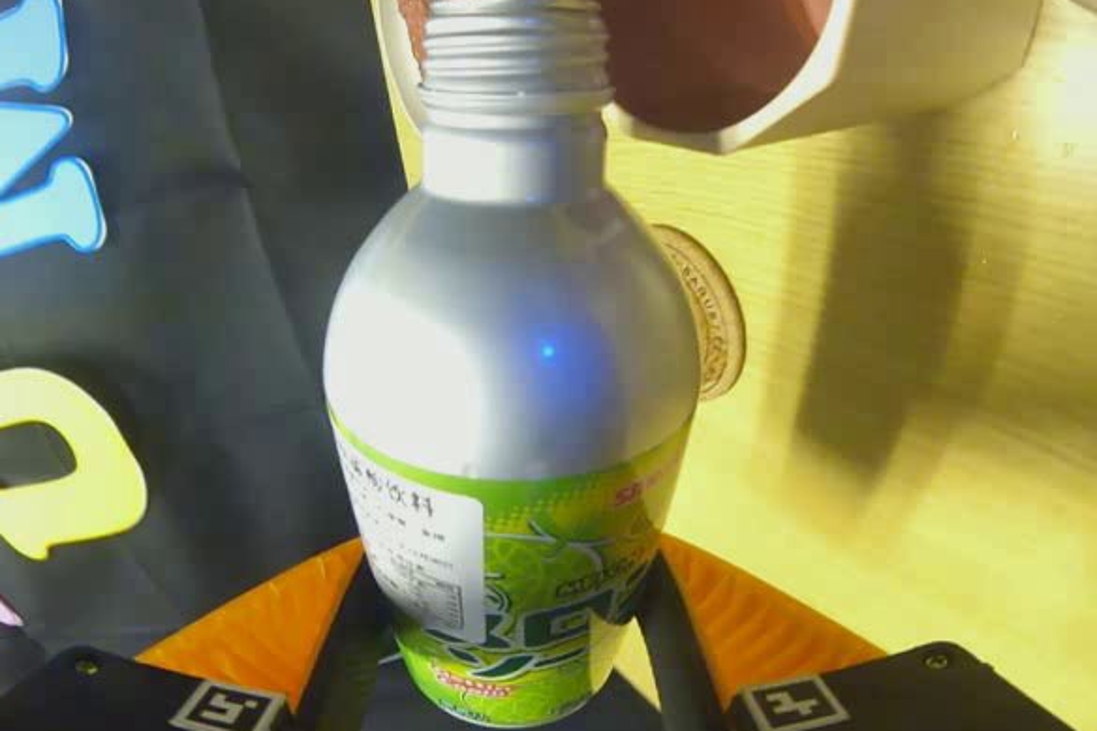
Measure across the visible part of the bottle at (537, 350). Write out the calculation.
Physical size ≈ 5.6 cm
Opposite edges: (330, 404), (688, 311)
Size in pixels = sqrt((688 - 330)^2 + (404 - 311)^2) = 370 px
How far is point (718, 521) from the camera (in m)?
0.321
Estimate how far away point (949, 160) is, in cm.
14.9
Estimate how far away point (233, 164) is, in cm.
58.0
